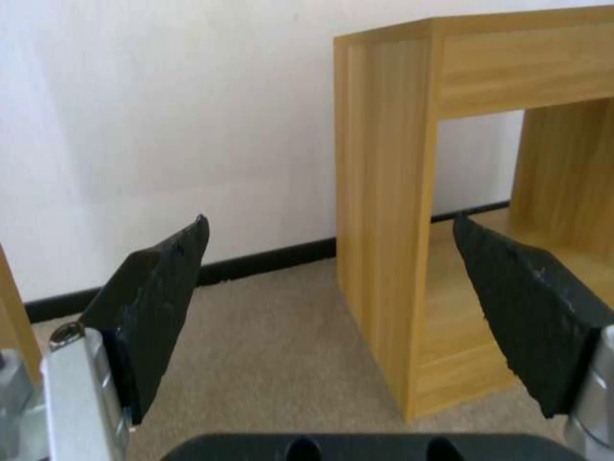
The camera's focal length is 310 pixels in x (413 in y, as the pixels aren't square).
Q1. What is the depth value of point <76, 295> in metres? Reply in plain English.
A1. The depth is 0.798 m.

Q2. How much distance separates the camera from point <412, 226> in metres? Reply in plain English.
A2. Depth: 0.440 m.

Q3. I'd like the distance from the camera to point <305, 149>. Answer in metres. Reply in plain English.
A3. It's roughly 0.850 m from the lens.

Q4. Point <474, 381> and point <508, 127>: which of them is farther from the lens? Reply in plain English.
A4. I'd go with point <508, 127>.

